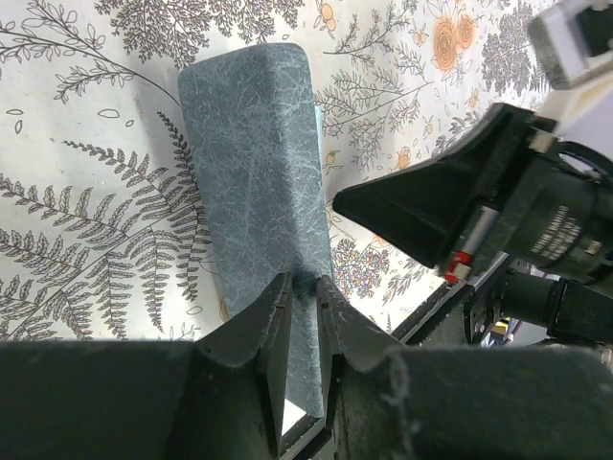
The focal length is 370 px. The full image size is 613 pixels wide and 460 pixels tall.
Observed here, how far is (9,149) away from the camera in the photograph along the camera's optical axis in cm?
14.4

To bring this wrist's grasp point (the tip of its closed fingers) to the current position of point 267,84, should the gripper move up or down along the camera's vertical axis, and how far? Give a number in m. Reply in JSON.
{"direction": "up", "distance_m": 0.070}

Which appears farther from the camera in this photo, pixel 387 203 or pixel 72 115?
pixel 387 203

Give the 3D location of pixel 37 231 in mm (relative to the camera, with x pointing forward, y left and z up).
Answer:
(154, 113, 1)

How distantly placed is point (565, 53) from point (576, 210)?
8.0 centimetres

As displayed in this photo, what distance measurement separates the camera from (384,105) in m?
0.294

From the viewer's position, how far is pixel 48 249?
158 mm

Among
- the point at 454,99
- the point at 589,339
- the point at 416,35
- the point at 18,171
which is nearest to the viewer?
the point at 18,171

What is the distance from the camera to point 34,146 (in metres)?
0.149

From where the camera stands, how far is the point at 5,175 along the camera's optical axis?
0.474 feet

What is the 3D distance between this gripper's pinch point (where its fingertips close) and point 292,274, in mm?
6

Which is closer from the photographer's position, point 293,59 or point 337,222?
point 293,59

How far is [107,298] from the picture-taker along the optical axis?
6.96 inches

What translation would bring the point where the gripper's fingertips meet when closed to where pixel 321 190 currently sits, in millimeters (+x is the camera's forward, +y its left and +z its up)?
(-5, -7, 36)

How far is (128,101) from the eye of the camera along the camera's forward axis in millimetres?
170

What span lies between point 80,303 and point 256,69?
130 millimetres

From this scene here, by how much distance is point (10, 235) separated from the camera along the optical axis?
0.486ft

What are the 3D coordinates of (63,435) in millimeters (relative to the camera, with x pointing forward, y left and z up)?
(29, 19, -16)

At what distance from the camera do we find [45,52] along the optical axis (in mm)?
147

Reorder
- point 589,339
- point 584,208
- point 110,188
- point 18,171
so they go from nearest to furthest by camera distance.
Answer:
point 18,171
point 110,188
point 584,208
point 589,339

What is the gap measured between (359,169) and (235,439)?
0.249m

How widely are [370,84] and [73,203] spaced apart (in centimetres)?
21.4

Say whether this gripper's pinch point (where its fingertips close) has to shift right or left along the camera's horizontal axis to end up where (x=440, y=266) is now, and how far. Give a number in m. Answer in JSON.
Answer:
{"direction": "right", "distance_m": 0.080}

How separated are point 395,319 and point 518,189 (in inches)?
7.72

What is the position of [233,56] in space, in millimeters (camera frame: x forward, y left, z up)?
(134, 27, 64)

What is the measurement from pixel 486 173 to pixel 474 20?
256mm

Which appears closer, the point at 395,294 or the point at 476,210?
the point at 476,210
